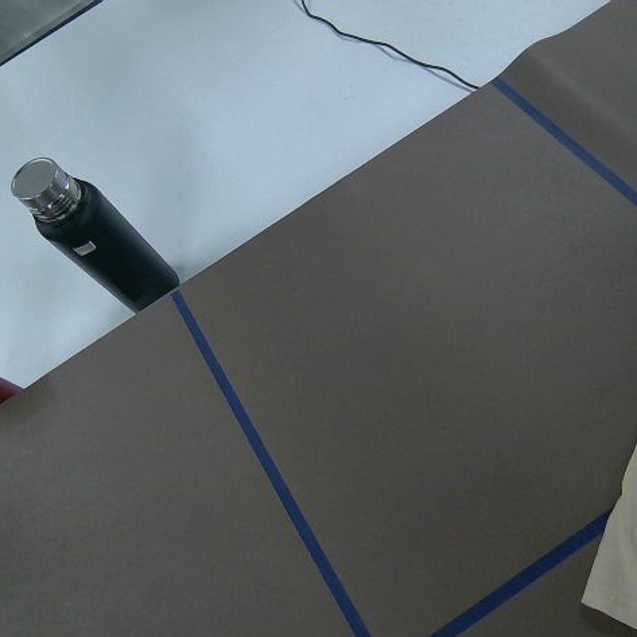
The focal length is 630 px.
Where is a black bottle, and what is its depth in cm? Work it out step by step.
Position in the image: (74, 216)
Edges: (68, 257), (115, 211)
Span in the image = √((115 - 68)² + (257 - 211)²) = 66 px
Real span ≈ 6.6 cm
Depth = focal length · real span / span in the image = 630 · 6.6 / 66 = 63.0 cm
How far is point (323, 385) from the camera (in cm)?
55.6
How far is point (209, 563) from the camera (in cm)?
51.3
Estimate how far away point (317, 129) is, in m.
0.83
